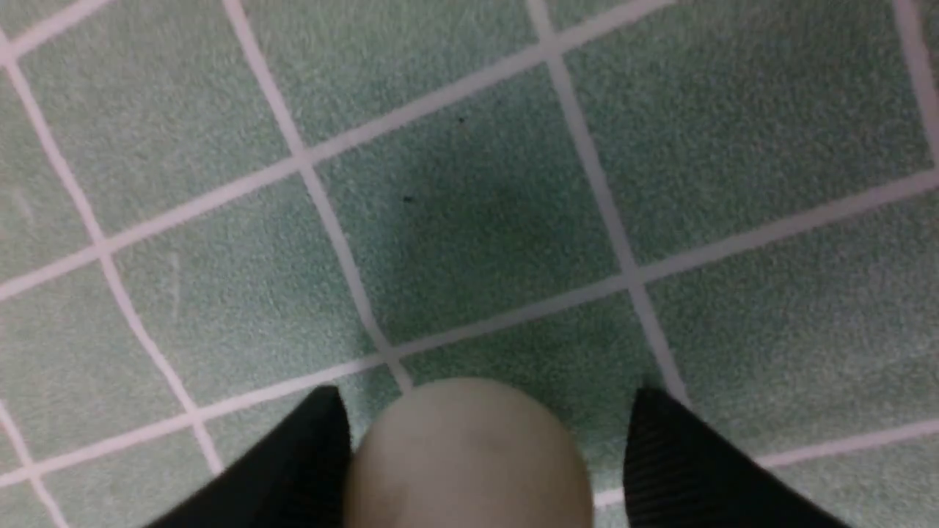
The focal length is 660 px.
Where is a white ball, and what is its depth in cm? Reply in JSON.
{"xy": [467, 463], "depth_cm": 9.3}
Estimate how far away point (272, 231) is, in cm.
12.8
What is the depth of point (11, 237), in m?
0.141
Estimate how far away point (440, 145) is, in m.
0.117
